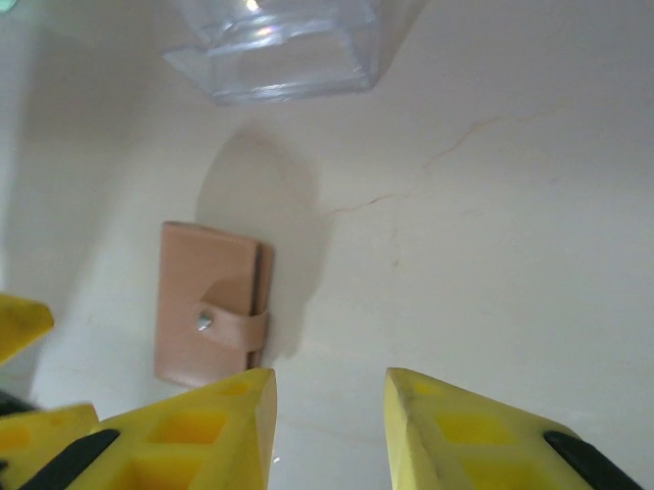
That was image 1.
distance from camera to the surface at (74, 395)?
Somewhere near 35.1 centimeters.
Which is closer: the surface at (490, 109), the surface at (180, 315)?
Should be the surface at (490, 109).
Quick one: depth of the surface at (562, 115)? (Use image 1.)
The depth is 16.9 centimeters.
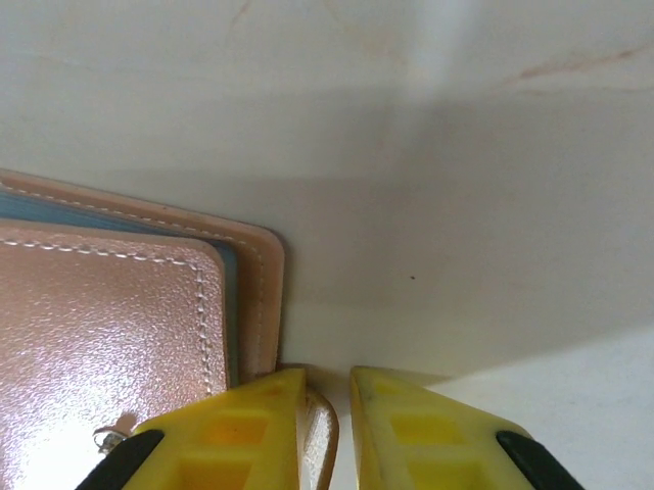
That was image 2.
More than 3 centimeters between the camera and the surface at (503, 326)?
yes
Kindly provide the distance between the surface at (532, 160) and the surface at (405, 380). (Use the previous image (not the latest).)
It's about 13.5 centimeters.
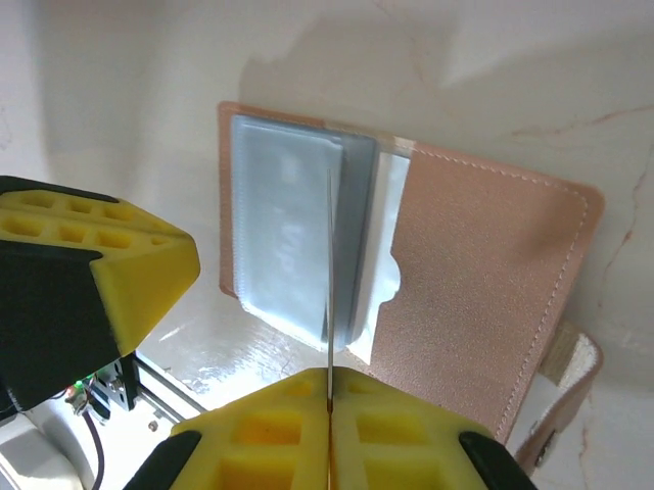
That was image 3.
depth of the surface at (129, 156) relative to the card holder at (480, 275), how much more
Around 12.9 centimeters deeper.
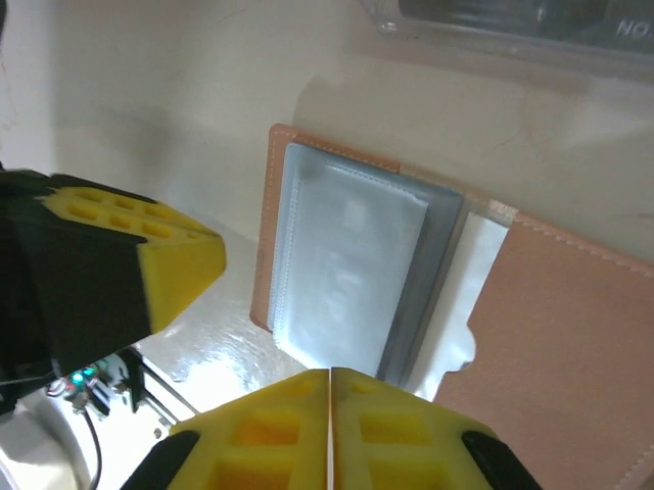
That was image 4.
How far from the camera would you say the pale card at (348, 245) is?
Roughly 14.9 centimeters.
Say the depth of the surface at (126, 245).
About 12.8 centimeters from the camera.
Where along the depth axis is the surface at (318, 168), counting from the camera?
About 14.8 centimeters from the camera.
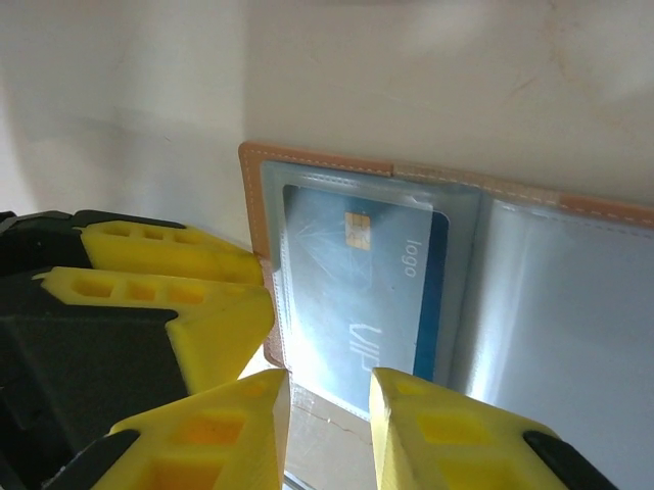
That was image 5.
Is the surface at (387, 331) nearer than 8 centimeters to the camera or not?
no
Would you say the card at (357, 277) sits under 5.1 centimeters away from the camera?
no
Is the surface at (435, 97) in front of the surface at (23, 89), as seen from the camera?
yes
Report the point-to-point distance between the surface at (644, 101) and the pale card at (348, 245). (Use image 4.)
Approximately 9.4 centimeters.
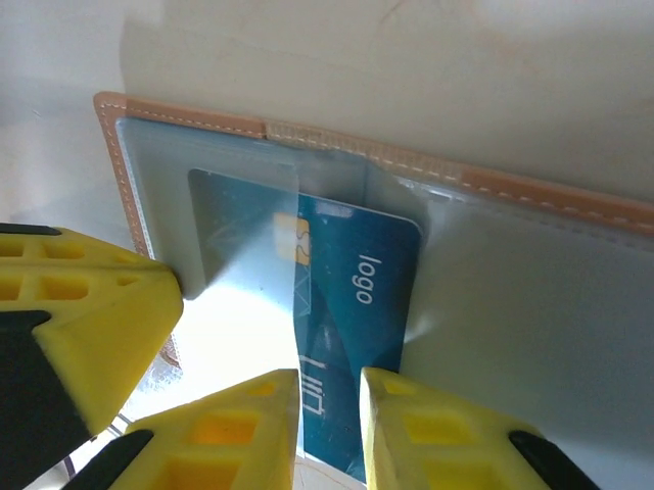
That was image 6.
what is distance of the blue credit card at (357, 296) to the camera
Depth: 8.7 centimeters.
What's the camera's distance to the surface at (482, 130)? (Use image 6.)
Estimated at 6.5 centimeters.
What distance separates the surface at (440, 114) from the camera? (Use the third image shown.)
Roughly 13.4 centimeters from the viewpoint.
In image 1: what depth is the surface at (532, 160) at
The depth is 17.5 centimeters.
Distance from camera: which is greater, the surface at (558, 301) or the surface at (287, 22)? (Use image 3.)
It would be the surface at (287, 22).
